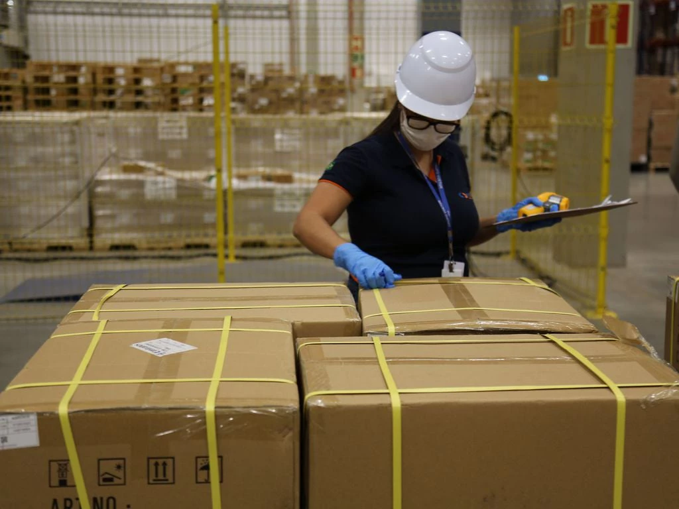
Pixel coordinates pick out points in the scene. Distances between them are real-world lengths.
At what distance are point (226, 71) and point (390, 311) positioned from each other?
4853 mm

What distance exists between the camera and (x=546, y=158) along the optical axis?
998cm

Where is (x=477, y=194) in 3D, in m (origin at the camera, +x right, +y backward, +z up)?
(1.60, -9.02, 0.70)

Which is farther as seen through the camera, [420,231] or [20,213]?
[20,213]

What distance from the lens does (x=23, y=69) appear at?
751 centimetres

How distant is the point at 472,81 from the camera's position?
2.69 m

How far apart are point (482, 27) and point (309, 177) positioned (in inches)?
91.3

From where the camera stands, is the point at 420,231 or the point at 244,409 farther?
the point at 420,231

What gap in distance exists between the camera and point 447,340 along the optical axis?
1850 mm

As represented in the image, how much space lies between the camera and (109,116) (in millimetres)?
7434

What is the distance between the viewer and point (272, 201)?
7797mm

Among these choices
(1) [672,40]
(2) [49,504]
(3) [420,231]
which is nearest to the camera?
(2) [49,504]

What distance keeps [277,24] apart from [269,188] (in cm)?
721

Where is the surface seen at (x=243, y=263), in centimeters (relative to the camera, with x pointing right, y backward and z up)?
(-91, -730, -8)

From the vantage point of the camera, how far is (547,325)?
2.00m

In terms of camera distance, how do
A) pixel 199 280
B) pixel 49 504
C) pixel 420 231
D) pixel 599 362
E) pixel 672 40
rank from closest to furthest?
pixel 49 504 < pixel 599 362 < pixel 420 231 < pixel 199 280 < pixel 672 40

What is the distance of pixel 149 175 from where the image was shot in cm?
763

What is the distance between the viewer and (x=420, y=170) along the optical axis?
288 centimetres

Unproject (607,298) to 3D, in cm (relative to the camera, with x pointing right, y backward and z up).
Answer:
(224, -649, -37)

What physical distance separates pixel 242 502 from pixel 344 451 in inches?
8.2

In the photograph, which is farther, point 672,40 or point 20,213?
point 672,40

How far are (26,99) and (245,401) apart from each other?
744 cm

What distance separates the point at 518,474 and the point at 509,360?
286 mm
